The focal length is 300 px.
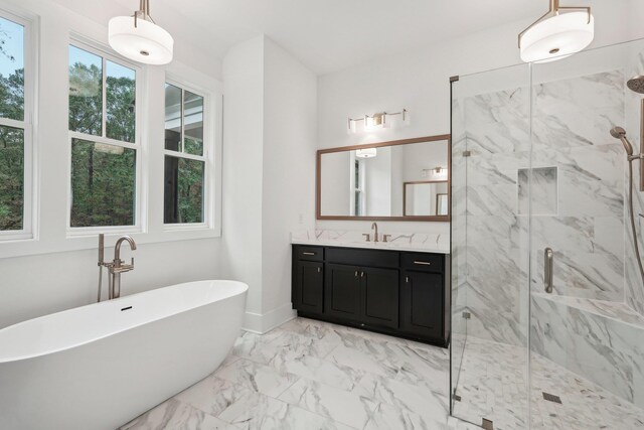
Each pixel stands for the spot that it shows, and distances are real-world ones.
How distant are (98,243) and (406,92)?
10.6ft

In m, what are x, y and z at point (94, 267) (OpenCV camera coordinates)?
(-1.72, 0.39, 2.30)

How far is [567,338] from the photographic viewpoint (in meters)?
1.70

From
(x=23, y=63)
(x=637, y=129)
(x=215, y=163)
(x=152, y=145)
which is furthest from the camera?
(x=215, y=163)

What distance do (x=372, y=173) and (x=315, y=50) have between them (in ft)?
4.92

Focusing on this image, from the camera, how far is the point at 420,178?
329cm

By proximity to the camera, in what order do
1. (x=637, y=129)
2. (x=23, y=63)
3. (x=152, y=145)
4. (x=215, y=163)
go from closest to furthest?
1. (x=637, y=129)
2. (x=23, y=63)
3. (x=152, y=145)
4. (x=215, y=163)

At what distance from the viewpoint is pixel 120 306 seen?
2.20m

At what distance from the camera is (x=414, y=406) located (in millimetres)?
1893

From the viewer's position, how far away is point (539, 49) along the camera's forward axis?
5.95ft

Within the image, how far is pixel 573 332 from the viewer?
5.57 ft

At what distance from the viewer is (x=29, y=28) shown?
2035 mm

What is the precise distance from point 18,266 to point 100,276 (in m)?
0.44

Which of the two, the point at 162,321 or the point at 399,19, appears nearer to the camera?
the point at 162,321

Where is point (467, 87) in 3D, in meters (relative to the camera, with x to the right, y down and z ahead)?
(0.97, -0.85, 2.02)

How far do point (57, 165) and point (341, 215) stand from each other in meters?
2.65

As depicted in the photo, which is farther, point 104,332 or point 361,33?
point 361,33

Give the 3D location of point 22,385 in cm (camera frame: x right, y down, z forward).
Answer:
(-126, 72, 128)

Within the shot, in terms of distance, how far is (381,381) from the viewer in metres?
2.18

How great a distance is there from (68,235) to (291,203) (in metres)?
1.98

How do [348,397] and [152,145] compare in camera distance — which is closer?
[348,397]

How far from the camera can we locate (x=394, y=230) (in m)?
3.41

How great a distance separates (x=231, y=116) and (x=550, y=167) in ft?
9.41
